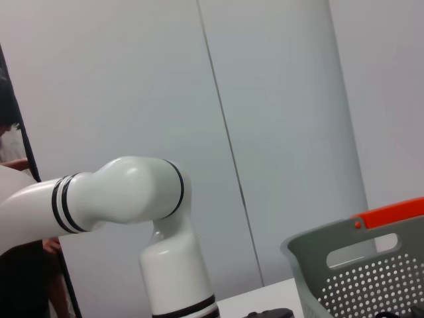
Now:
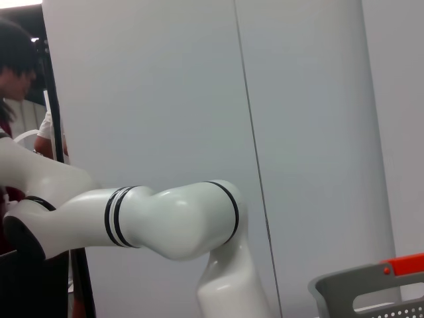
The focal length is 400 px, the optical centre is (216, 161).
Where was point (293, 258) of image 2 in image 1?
[269, 222]
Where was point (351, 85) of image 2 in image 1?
[314, 42]
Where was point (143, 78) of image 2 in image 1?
[98, 51]
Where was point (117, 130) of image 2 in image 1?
[77, 108]
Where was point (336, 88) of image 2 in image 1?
[299, 47]
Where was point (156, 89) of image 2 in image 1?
[113, 62]
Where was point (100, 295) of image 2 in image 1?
[77, 278]
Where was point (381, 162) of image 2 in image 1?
[348, 119]
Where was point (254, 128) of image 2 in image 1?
[219, 95]
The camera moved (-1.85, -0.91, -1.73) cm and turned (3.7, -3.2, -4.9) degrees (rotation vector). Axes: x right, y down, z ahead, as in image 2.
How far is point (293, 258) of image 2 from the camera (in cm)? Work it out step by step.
In image 1: (269, 222)
Lens distortion: small
Without the rotation = (269, 222) rotated by (-3.7, 3.2, 4.9) degrees = (286, 255)
Parallax in x = 286 - 293 = -7 px, too small to triangulate
Depth by eye ≈ 87.4 cm
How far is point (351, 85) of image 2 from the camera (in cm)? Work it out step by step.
In image 1: (314, 42)
Lens distortion: small
Without the rotation = (314, 42) rotated by (-3.7, 3.2, 4.9) degrees = (345, 78)
Parallax in y = 78 - 85 = -7 px, too small to triangulate
Depth by eye ≈ 85.7 cm
